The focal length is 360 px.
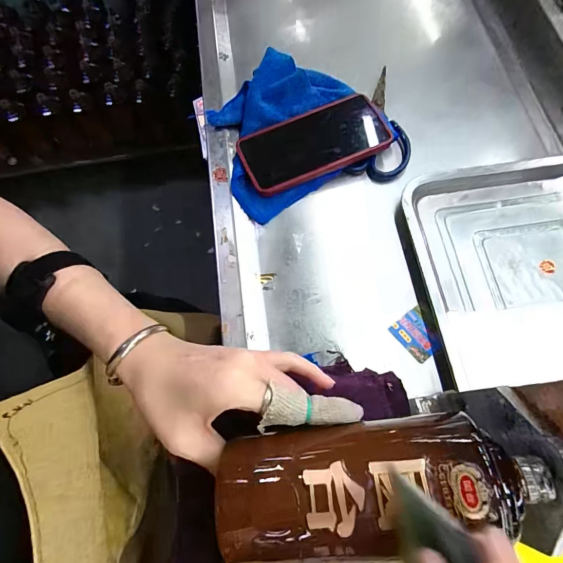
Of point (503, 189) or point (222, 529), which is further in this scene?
point (503, 189)

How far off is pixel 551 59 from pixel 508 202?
0.254 m

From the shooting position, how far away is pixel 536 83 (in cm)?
49.8

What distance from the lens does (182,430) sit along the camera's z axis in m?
0.243

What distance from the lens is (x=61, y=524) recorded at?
0.177 m

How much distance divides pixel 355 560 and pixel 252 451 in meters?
0.084

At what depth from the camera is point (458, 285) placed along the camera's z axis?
0.369 m

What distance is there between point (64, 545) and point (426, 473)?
18.7 cm

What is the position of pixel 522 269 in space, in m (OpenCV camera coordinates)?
(0.253, -0.013, 0.376)

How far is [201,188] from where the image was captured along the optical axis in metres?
1.210

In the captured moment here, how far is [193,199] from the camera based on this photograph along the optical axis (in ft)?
3.910

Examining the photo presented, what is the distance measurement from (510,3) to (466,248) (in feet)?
1.474

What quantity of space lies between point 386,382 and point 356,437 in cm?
10.7

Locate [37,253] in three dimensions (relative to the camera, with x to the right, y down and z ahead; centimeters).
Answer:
(-20.1, -2.3, 29.6)

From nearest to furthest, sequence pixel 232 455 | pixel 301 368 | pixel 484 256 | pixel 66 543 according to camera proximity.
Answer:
pixel 66 543
pixel 232 455
pixel 301 368
pixel 484 256

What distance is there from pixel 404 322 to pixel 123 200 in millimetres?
1110

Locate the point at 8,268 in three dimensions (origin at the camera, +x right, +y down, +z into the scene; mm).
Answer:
(-216, -10, 284)

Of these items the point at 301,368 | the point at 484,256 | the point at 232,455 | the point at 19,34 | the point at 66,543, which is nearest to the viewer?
the point at 66,543

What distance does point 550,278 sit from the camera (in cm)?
37.4

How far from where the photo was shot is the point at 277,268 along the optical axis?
1.233 ft

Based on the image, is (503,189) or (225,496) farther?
(503,189)

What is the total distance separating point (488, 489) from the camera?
0.598 ft

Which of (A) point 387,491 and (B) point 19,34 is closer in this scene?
(A) point 387,491
